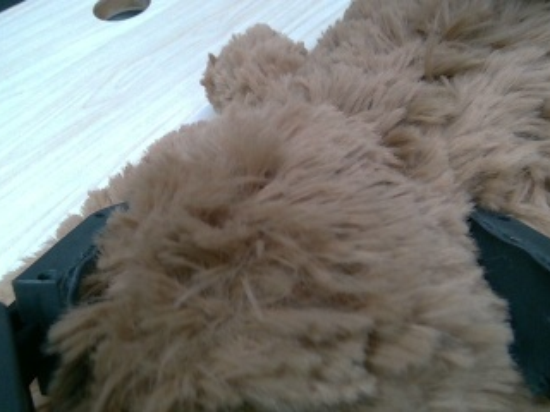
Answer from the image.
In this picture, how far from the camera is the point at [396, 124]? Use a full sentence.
From the lens, the point at [396, 124] is about 9.5 centimeters away.
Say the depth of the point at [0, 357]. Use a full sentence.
Measured from the camera, the point at [0, 357] is 5.2 centimeters away.
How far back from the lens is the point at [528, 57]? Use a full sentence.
The camera is separated from the point at [528, 57] by 11.2 centimeters.
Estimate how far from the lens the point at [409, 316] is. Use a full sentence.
Relative to the camera, the point at [409, 316] sits at a depth of 6.8 centimeters.
